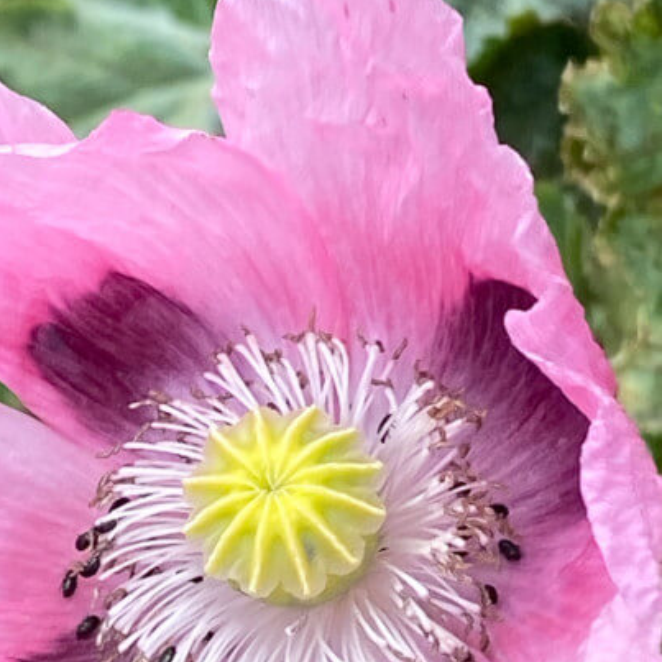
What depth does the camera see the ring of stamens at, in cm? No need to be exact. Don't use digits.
Twenty-six centimetres.
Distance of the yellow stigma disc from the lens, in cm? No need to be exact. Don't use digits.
Twenty-five centimetres.
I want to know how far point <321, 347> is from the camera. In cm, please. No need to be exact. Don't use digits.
Twenty-six centimetres.
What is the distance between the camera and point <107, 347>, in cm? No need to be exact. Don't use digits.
Twenty-seven centimetres.
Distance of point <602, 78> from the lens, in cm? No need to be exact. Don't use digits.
Twenty-eight centimetres.
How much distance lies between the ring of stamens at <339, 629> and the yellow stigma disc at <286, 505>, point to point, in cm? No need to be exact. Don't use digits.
Two centimetres.
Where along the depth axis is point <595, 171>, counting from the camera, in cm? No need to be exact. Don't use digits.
Twenty-eight centimetres.
